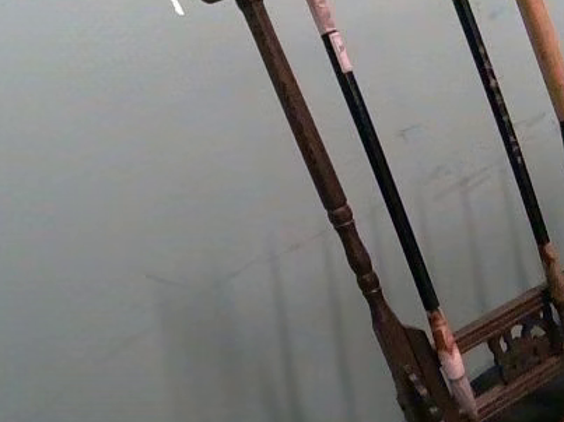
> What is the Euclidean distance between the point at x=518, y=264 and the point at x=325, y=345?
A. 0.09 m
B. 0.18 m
B
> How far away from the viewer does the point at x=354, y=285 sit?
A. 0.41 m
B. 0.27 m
A
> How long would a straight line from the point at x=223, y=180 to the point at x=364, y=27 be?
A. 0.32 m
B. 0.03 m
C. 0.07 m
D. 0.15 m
D
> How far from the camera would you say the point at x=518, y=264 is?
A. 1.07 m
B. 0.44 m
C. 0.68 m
B
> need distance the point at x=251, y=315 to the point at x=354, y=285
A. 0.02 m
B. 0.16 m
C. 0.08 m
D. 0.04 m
C
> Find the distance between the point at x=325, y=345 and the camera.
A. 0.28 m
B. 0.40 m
B
